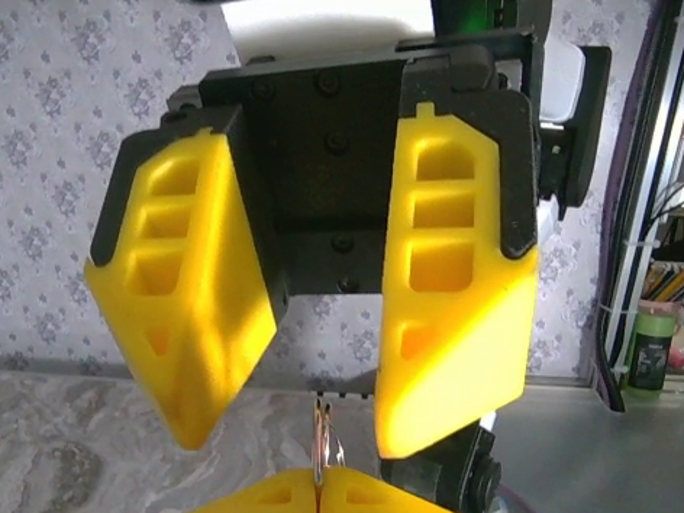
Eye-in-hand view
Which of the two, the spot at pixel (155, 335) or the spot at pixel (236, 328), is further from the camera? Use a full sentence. In this photo, of the spot at pixel (155, 335) and the spot at pixel (236, 328), the more distant one is the spot at pixel (236, 328).
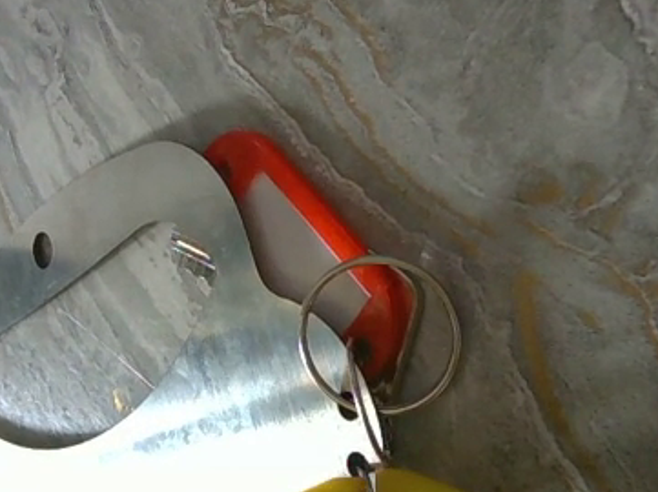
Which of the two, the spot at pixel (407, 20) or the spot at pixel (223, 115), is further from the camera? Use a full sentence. In this photo, of the spot at pixel (407, 20) and the spot at pixel (223, 115), the more distant one is the spot at pixel (223, 115).
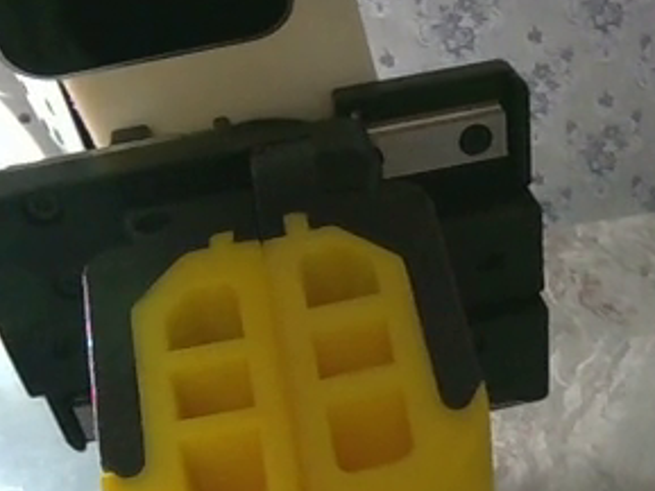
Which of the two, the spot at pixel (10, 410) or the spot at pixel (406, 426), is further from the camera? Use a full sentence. In this photo, of the spot at pixel (10, 410) and the spot at pixel (406, 426), the more distant one is the spot at pixel (10, 410).
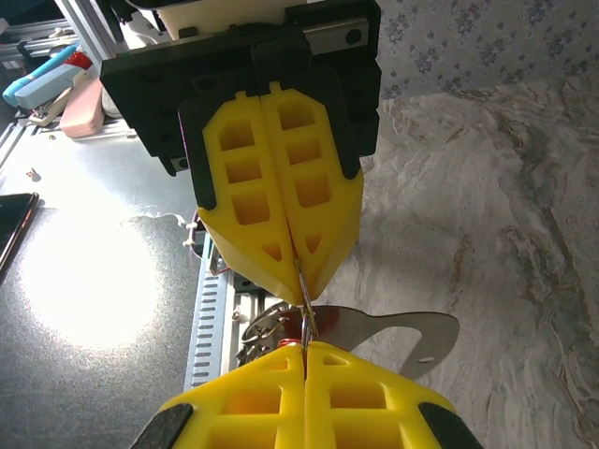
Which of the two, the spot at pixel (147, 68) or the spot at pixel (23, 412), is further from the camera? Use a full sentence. In this photo, of the spot at pixel (147, 68) and the spot at pixel (23, 412), the more distant one is the spot at pixel (23, 412).
